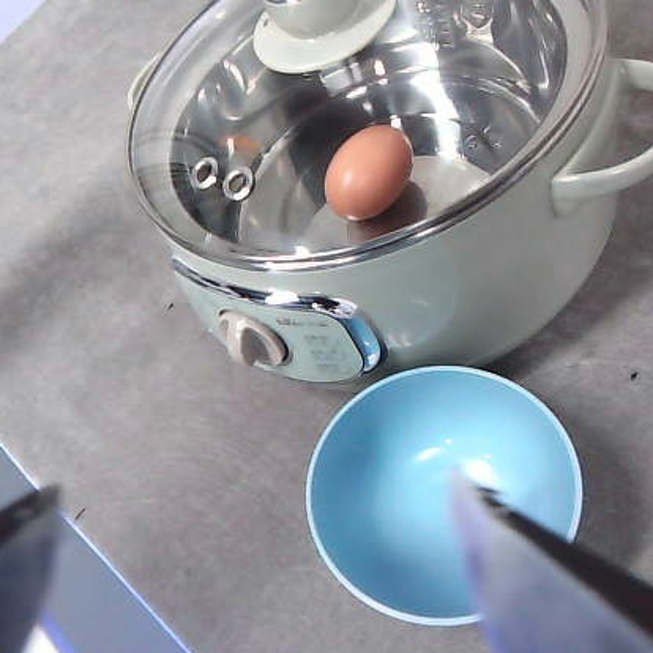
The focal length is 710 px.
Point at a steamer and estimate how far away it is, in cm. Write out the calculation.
Position in the image: (488, 287)
Edge pixels: (136, 186), (630, 186)
Size in the image = 630 - 136 = 494 px
Real size: about 23.2 cm
Distance from the camera = focal length * real size / size in the image = 710 * 23.2 / 494 = 33.3 cm
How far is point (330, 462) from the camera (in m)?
0.360
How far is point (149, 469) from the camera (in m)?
0.449
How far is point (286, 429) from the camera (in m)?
0.426
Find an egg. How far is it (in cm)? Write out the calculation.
Position in the image: (366, 172)
Edge pixels: (333, 208), (404, 136)
Size in the image = sqrt((404 - 333)^2 + (208 - 136)^2) = 101 px
Real size: about 5.5 cm
Distance from the camera = focal length * real size / size in the image = 710 * 5.5 / 101 = 38.7 cm
